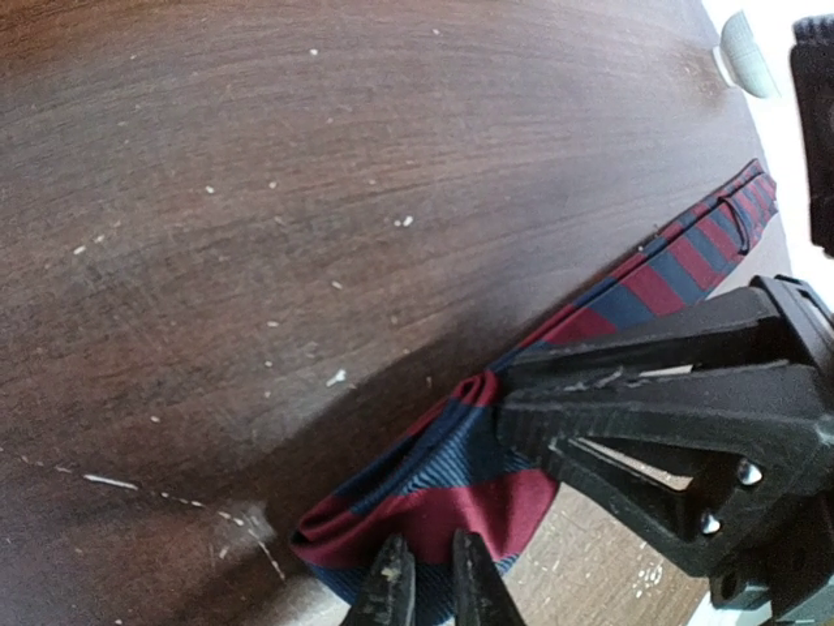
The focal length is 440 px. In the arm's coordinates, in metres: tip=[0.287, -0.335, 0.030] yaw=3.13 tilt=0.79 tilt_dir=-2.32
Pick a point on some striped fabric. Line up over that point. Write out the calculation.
Striped fabric: at (447, 476)
Where the gripper would land: (433, 549)
Offset right in the picture ≈ 0.004 m
Offset up in the picture ≈ 0.018 m
Picture right, in the arm's axes = (cos(yaw), sin(yaw)) = (cos(3.13), sin(3.13)) = (-1.000, 0.012)
Picture up, in the arm's axes = (-sin(yaw), cos(yaw)) = (-0.012, -1.000)
Move = offset right × picture right + offset up × picture up = 0.004 × (-1.000, 0.012) + 0.018 × (-0.012, -1.000) = (-0.004, -0.018) m
Target = tip + move = (0.287, -0.335) + (-0.004, -0.018) = (0.283, -0.353) m
Distance to move = √((-0.004)² + (-0.018)²) = 0.018 m
Lined up to begin with (within 0.02 m)? 0.018 < 0.02, so yes
